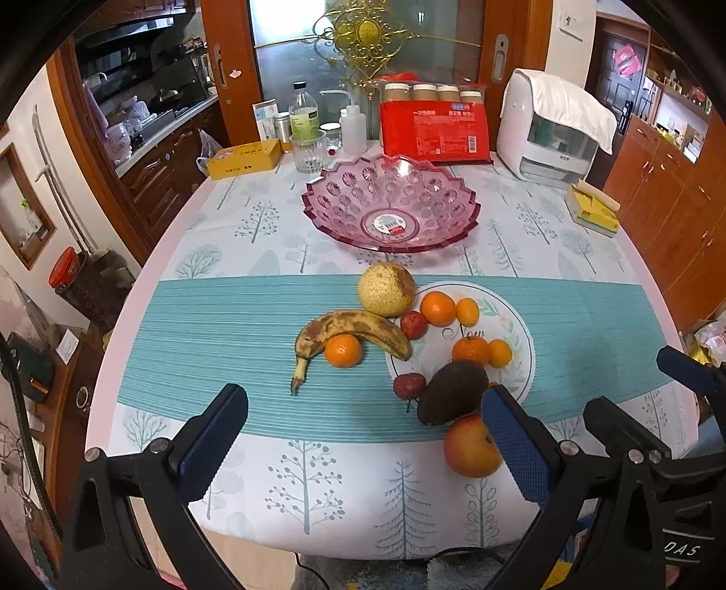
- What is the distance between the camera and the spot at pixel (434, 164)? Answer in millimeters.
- roughly 599mm
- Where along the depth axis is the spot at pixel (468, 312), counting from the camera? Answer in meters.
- roughly 0.33m
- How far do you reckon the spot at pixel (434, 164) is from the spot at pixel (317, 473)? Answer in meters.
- roughly 0.66m
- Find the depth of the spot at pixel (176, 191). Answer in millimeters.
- roughly 1307mm
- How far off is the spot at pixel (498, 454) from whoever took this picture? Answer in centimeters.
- roughly 21cm
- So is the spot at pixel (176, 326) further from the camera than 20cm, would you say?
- yes
